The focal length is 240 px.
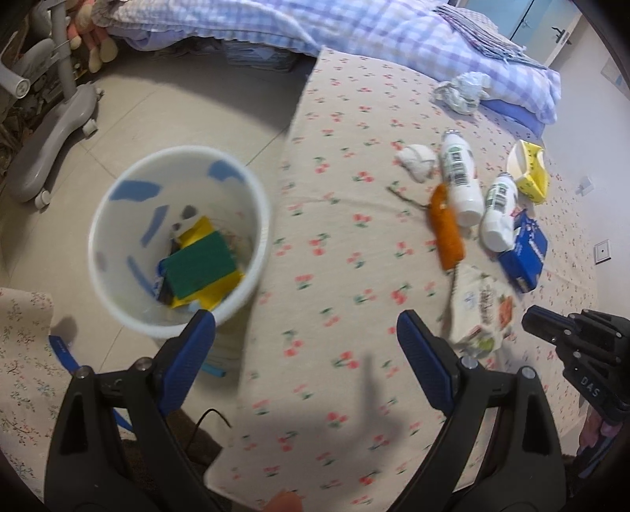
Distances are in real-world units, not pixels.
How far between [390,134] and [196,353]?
0.863ft

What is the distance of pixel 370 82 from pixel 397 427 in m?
0.39

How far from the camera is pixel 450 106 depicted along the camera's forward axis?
0.26 m

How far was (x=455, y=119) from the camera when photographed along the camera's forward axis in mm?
269

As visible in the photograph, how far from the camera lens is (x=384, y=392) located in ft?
0.49

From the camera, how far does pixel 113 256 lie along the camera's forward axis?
197 millimetres

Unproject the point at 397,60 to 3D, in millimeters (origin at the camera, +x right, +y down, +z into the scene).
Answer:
(167, -340, 320)

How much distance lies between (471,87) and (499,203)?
0.19 meters

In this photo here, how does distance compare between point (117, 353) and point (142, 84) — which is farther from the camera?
point (142, 84)

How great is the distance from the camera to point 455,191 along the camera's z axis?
0.616 feet

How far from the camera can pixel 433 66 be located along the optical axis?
0.29m

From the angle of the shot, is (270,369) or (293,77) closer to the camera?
(270,369)

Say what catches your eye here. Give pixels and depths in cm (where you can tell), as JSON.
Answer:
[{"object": "white bin", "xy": [117, 244], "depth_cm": 20.8}, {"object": "packet", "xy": [479, 310], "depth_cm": 16.2}, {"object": "checked blanket", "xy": [354, 31]}]

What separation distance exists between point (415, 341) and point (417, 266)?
110 millimetres

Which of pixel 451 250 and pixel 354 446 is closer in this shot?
pixel 354 446

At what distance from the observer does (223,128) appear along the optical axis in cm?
60.4

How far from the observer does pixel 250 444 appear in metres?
0.13

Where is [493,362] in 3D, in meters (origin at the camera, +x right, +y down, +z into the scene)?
(0.181, 0.111, 0.160)
